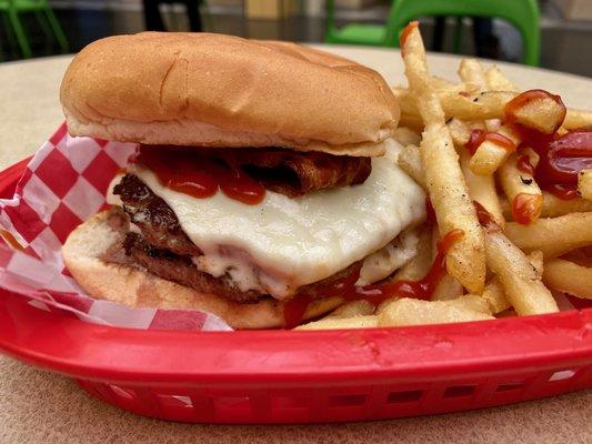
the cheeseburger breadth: 0.114 meters.
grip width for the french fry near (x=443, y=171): 0.011 meters.
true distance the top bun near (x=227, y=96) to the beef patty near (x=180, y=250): 0.053 meters.
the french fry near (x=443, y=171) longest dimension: 0.086 meters.
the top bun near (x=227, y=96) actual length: 0.103 meters.
